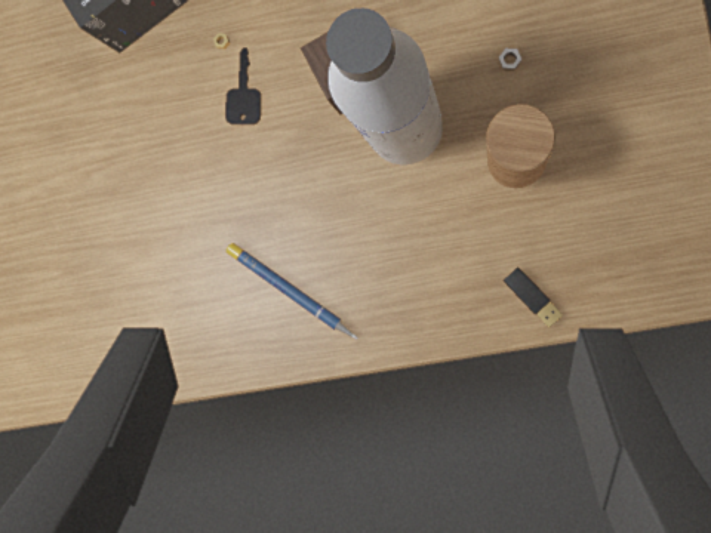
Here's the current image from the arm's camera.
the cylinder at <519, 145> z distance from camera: 0.39 m
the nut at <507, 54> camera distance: 0.46 m
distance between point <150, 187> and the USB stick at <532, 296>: 0.28 m
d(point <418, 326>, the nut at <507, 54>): 0.19 m
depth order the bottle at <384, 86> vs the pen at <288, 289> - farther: the pen
